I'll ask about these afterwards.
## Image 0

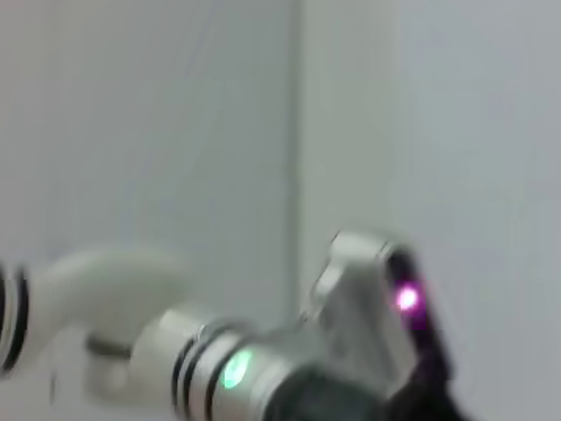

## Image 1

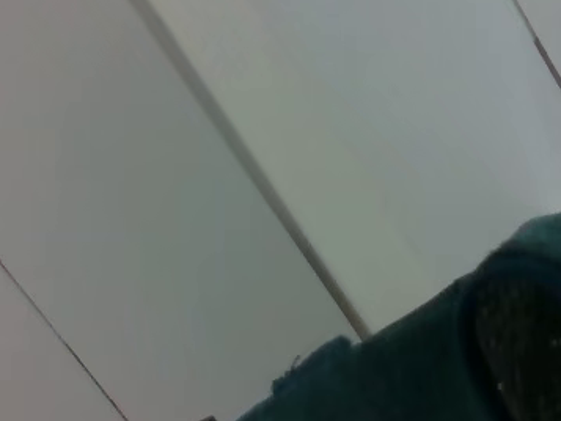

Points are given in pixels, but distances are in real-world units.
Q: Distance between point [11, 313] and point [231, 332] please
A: It's about 11.1 in.
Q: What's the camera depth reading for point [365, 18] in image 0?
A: Depth: 45.0 in.
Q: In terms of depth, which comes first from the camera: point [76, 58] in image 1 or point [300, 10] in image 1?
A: That would be point [300, 10] in image 1.
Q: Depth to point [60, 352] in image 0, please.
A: Close to 52.6 in.
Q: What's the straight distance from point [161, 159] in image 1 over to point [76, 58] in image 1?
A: Roughly 6.4 in in a straight line.
